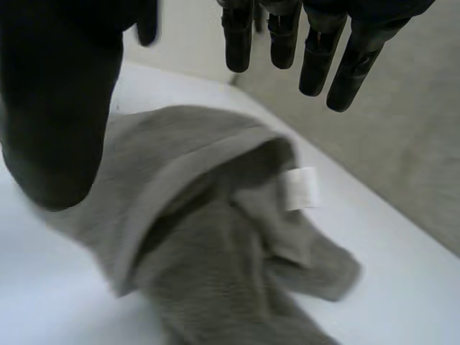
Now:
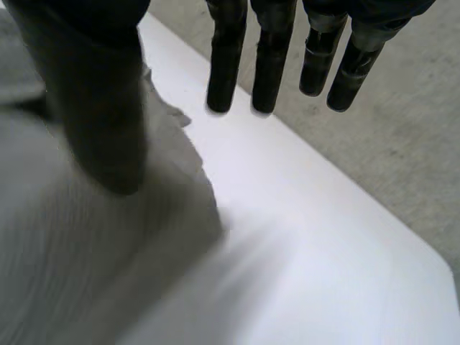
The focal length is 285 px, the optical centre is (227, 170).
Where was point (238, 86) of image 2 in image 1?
[368, 189]
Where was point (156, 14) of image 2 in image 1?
[268, 106]
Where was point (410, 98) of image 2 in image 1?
out of view
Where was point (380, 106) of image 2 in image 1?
out of view
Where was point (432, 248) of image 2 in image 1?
out of view
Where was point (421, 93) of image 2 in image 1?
out of view
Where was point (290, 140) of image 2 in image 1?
[454, 268]
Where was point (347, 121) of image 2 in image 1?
out of view
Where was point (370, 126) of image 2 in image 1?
out of view
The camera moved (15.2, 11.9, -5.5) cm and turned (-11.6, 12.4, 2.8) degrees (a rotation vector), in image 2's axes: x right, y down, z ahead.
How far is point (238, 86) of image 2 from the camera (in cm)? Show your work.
Match in image 1: (368, 189)
Lens distortion: small
Without the rotation = (368, 189) rotated by (11.6, -12.4, -2.8) degrees = (298, 127)
Shift in x = 298 - 238 = 60 px
Pixels from centre = 298 - 227 = 71 px
Depth = (focal length × move right - pixels from centre × move ahead) / shift = (285 × 15.2 - 71 × (-5.5)) / 60 = (4332 - (-390.5)) / 60 = 4722.5 / 60 = 78.7 cm
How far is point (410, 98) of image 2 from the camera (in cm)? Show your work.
Match in image 1: out of view, so can't triangulate
Estimated depth ≈ 57.4 cm
